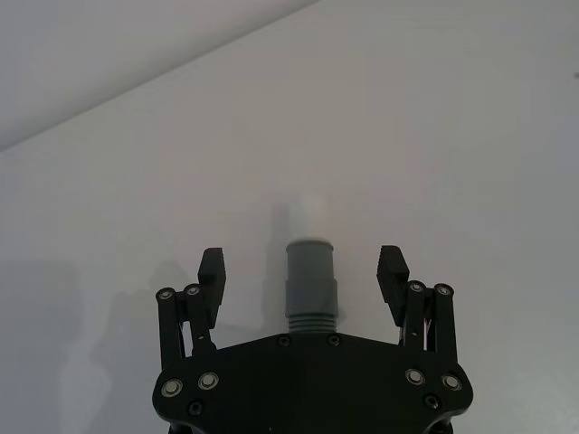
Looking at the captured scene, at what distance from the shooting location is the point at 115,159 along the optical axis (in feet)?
0.75

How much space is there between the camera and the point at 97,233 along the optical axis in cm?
20.8

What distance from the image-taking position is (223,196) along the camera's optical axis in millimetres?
215

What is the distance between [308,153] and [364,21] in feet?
0.40

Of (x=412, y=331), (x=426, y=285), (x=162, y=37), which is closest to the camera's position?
(x=412, y=331)

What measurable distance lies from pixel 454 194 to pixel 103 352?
0.21 metres

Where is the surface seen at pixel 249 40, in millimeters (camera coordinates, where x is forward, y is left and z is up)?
(261, 29, 131)

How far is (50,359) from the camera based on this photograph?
18.1cm

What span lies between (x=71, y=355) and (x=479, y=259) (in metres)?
0.22

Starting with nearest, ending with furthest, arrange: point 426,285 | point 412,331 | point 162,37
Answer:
point 412,331, point 426,285, point 162,37

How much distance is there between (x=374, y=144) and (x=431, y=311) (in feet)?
0.38

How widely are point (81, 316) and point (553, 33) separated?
372 millimetres

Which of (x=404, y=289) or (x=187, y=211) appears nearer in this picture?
(x=404, y=289)

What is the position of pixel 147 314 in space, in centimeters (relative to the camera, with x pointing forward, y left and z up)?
(19.1, 7.6, -5.2)

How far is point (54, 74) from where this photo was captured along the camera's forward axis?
0.782 feet

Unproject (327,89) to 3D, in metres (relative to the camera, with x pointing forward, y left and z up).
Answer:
(0.237, -0.026, 0.086)

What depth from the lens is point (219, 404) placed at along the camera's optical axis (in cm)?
9.3

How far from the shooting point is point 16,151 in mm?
235

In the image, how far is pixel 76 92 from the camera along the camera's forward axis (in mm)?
257

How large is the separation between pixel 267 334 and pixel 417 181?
122mm

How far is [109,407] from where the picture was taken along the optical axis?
172 millimetres

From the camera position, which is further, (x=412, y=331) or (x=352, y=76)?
(x=352, y=76)
